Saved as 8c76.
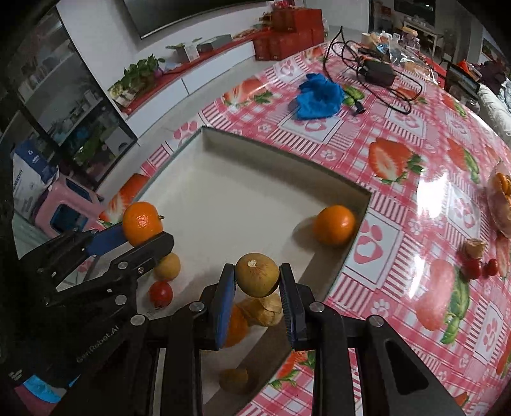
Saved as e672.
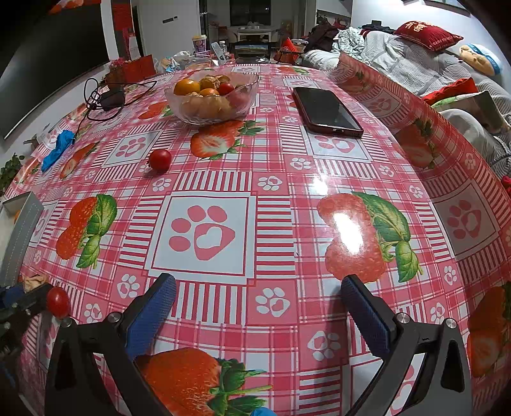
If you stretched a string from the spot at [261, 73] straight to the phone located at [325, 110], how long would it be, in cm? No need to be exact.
27 cm
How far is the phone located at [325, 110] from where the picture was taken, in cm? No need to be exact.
23 cm
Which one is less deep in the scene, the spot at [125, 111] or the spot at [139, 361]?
the spot at [139, 361]
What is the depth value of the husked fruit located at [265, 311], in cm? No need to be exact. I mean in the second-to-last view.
13 cm
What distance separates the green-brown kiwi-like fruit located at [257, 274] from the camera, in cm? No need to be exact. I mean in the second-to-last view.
10 cm
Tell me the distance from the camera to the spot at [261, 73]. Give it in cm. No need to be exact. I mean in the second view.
38 cm
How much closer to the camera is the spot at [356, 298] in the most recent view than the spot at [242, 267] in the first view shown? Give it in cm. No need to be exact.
2 cm
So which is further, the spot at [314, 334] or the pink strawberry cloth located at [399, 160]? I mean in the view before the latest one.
the pink strawberry cloth located at [399, 160]
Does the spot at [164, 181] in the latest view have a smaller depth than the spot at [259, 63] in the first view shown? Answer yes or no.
yes
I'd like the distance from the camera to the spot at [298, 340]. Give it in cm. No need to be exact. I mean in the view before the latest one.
6 cm
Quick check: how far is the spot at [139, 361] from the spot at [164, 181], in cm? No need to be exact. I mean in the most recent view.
14 cm
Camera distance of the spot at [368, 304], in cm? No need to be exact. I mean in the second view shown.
7 cm
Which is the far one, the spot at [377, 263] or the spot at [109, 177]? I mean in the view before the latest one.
the spot at [109, 177]
